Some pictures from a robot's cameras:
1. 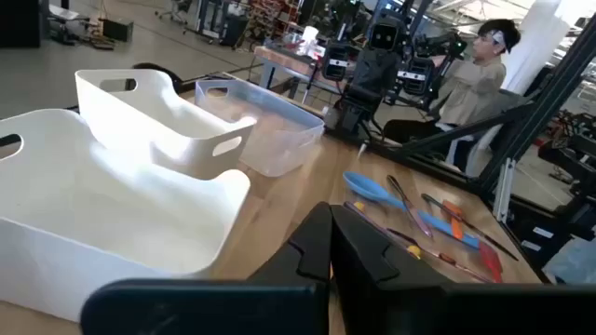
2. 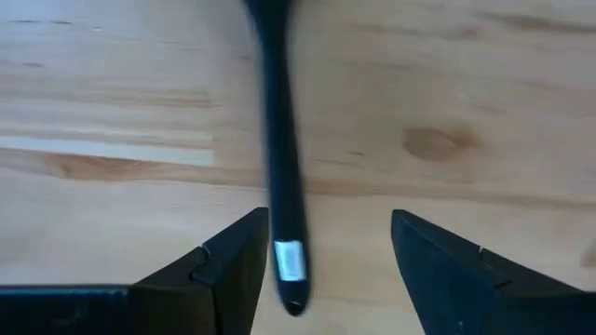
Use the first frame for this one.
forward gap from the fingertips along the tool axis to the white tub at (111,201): 17.6 centimeters
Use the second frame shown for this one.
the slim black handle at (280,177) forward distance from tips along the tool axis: 4.3 centimeters
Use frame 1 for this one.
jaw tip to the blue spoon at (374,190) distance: 42.6 centimeters
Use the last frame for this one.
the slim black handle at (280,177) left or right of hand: left
